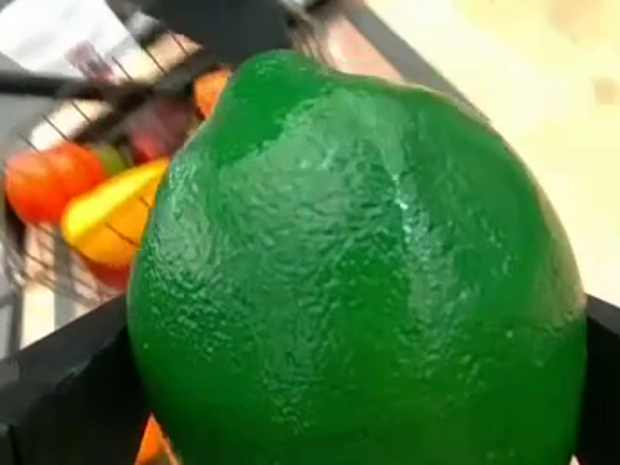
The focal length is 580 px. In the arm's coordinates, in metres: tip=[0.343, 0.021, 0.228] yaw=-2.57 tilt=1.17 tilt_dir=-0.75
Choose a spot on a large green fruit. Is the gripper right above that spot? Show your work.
Large green fruit: pixel (359, 300)
Going straight down, the gripper lands at: (343, 302)
Offset right in the image ≈ 0.017 m
Offset up in the image ≈ -0.023 m
Image right, in the arm's axes = (cos(yaw), sin(yaw)) = (cos(-2.57), sin(-2.57)) = (-0.841, -0.541)
Image up, in the arm's axes = (-sin(yaw), cos(yaw)) = (0.541, -0.841)
Move = offset right · image right + offset up · image up = 0.017 · (-0.841, -0.541) + (-0.023) · (0.541, -0.841) = (-0.027, 0.010) m
New position = tip + move = (0.343, 0.021) + (-0.027, 0.010) = (0.316, 0.031) m
Distance to move = √((-0.027)² + 0.010²) = 0.029 m
Lined up (within 0.02 m)? 0.029 ≥ 0.02, so no
